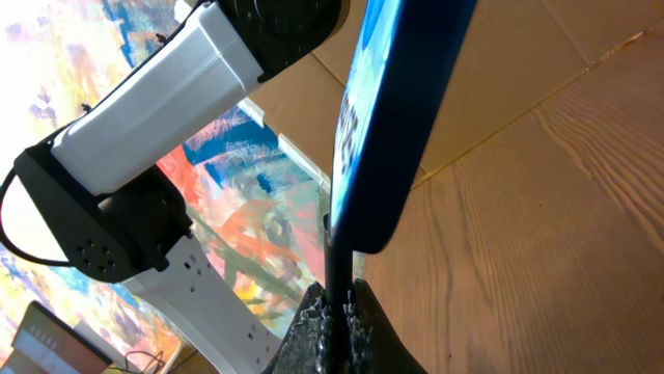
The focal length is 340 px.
Prompt: Of the two, the surface at (606,225) and the surface at (206,188), which is closest to the camera? Answer in a sentence.
Response: When the surface at (606,225) and the surface at (206,188) are compared by distance to the camera, the closer is the surface at (606,225).

Prompt: Give the depth of the surface at (23,295) relative to the camera. No need to be exact. Answer in a sentence.
Response: The surface at (23,295) appears at a camera distance of 144 cm.

Prompt: Camera-to-surface at (499,145) range? No need to be exact. Answer in a sentence.
Response: The depth of the surface at (499,145) is 69 cm.

Prompt: Estimate how far from the lens the surface at (189,126) is. No need to be exact. Answer in a sentence.
Response: From the lens, the surface at (189,126) is about 23 cm away.

Prompt: Is the surface at (478,340) nearer than 20 cm to the camera or not? Return a boolean.
Response: False

Prompt: What is the depth value of the surface at (505,59)? No need to be exact. Answer in a sentence.
Response: The surface at (505,59) appears at a camera distance of 67 cm.

